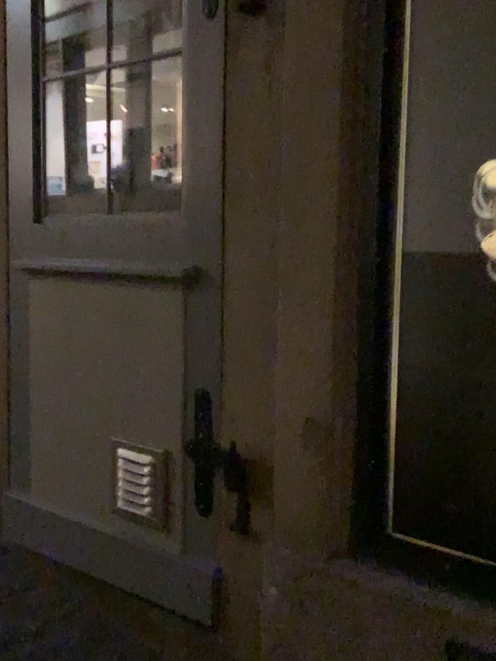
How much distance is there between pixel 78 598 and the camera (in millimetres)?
2328

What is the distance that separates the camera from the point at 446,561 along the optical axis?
1655mm

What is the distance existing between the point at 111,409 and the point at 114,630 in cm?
55

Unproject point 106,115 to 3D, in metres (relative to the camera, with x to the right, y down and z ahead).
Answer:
(-0.37, -0.56, 2.25)

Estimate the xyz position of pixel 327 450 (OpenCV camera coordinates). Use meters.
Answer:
(0.16, 0.24, 1.77)

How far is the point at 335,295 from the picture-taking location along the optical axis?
1.72 m

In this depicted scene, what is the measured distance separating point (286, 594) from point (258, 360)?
49 cm

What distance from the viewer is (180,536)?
6.89 feet

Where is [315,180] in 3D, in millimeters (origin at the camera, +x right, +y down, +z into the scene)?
(133, -297, 1728)

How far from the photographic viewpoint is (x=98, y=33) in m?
2.28

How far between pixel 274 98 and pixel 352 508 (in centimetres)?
85

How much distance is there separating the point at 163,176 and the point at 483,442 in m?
2.70

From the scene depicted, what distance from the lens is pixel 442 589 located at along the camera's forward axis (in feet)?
5.24

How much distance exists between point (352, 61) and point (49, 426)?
4.34ft

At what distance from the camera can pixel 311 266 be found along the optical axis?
1.75 meters

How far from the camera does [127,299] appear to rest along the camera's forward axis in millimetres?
2158

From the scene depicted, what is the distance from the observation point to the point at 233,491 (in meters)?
1.98
